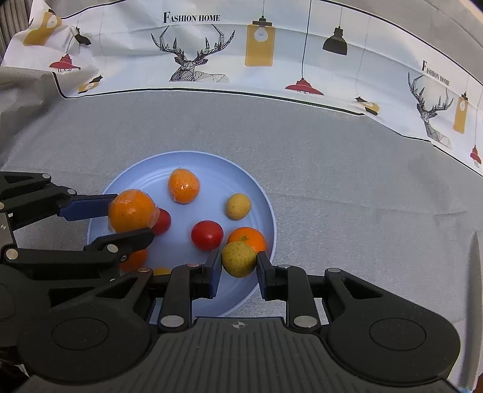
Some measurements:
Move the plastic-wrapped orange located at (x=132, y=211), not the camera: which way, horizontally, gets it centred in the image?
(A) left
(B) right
B
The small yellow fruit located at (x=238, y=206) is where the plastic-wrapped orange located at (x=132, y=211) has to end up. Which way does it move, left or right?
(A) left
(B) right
B
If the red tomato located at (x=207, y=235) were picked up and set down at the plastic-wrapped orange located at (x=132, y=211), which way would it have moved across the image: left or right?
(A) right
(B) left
B
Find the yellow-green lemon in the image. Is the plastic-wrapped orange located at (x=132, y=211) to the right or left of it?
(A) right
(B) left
B
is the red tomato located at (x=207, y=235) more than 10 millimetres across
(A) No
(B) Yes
B
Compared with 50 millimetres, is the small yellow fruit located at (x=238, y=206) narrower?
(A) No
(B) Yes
B
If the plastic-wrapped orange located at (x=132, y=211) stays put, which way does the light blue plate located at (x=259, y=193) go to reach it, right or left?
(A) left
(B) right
A
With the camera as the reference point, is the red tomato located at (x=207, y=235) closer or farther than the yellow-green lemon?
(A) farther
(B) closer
A
